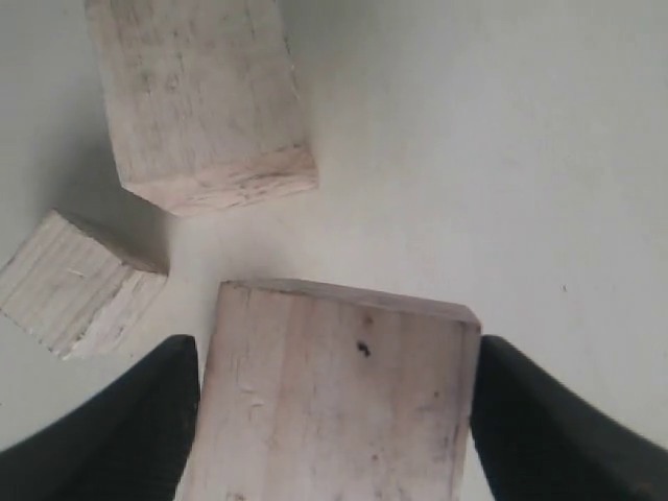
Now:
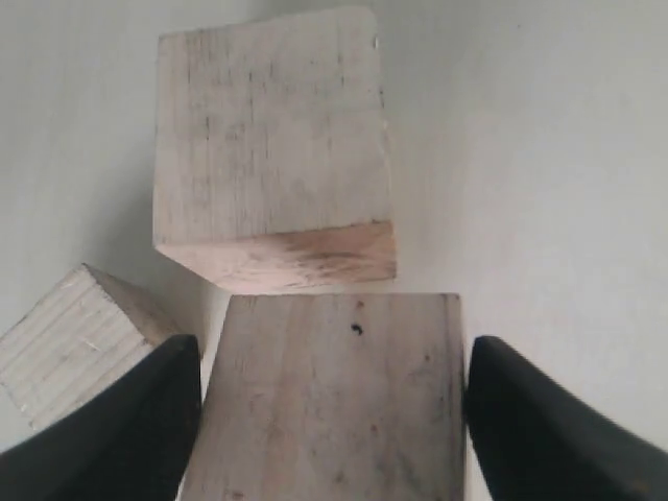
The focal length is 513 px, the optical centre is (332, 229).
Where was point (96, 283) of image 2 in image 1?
[69, 223]
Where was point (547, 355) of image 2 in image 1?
[435, 229]
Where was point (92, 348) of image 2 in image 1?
[79, 275]
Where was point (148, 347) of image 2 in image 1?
[127, 267]
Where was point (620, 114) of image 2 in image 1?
[477, 32]
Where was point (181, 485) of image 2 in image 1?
moved
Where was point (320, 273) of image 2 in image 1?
[257, 192]
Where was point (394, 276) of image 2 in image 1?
[315, 186]
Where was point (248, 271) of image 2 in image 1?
[198, 197]
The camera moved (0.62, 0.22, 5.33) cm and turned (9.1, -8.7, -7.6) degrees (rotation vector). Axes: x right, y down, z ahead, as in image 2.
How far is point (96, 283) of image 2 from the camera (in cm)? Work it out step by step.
Match in image 1: (69, 223)
Lens distortion: small
Corrected for the turn = (69, 223) rotated by (-9.1, 8.7, 7.6) degrees = (157, 275)
Shift in x = 157 − 96 = 61 px
Pixels from centre = 157 − 332 = -175 px
Depth = (focal length × move right − pixels from centre × move ahead) ÷ shift = (513 × 0.62 − (-175) × 5.33) ÷ 61 = (318.06 − (-932.75)) ÷ 61 = 1250.81 ÷ 61 = 20.5 cm
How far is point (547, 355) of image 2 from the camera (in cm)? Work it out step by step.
Match in image 1: (435, 229)
Lens distortion: small
Corrected for the turn = (435, 229) rotated by (-9.1, 8.7, 7.6) degrees = (515, 333)
Shift in x = 515 − 547 = -32 px
Pixels from centre = 515 − 332 = 183 px
Depth = (focal length × move right − pixels from centre × move ahead) ÷ shift = (513 × 0.62 − 183 × 5.33) ÷ (-32) = (318.06 − 975.39) ÷ (-32) = -657.33 ÷ (-32) = 20.5 cm
